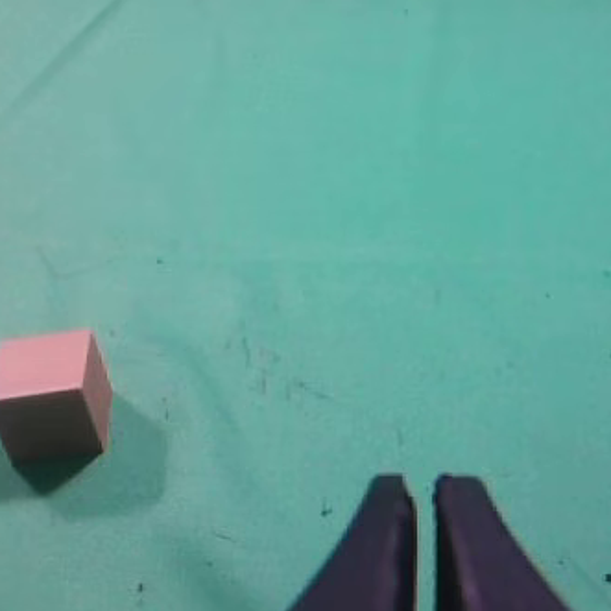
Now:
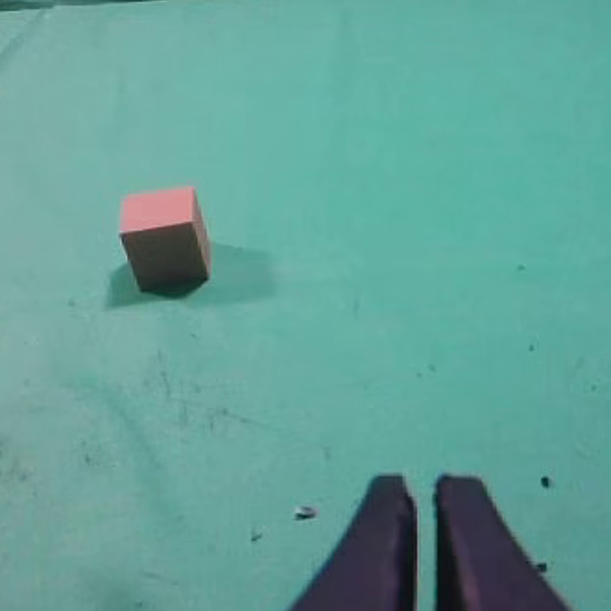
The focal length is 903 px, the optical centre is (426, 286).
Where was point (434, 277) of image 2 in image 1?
[518, 275]
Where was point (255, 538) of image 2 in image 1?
[325, 512]
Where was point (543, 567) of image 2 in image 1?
out of view
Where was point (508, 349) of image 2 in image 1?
[589, 355]
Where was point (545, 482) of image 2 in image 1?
out of view
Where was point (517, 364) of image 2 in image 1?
[597, 371]
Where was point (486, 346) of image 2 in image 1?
[566, 349]
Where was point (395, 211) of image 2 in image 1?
[483, 204]
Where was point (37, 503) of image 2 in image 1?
[115, 452]
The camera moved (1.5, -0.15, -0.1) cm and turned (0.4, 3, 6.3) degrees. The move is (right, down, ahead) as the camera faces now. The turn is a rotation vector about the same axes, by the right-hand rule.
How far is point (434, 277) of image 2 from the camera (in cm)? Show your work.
Match in image 1: (518, 275)
Lens distortion: small
Corrected for the turn = (518, 275) rotated by (-0.4, -3, -6.3) degrees = (469, 274)
Parallax in x = 469 − 434 = 35 px
Pixels from centre = 469 − 426 = 43 px
Depth = (focal length × move right − pixels from centre × move ahead) ÷ parallax = (903 × 1.5 − 43 × (-0.1)) ÷ 35 = (1354.5 − (-4.3)) ÷ 35 = 1358.8 ÷ 35 = 38.8 cm
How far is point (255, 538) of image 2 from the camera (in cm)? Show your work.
Match in image 1: (325, 512)
Lens distortion: small
Corrected for the turn = (325, 512) rotated by (-0.4, -3, -6.3) degrees = (303, 533)
Parallax in x = 303 − 255 = 48 px
Pixels from centre = 303 − 426 = -123 px
Depth = (focal length × move right − pixels from centre × move ahead) ÷ parallax = (903 × 1.5 − (-123) × (-0.1)) ÷ 48 = (1354.5 − 12.3) ÷ 48 = 1342.2 ÷ 48 = 28.0 cm
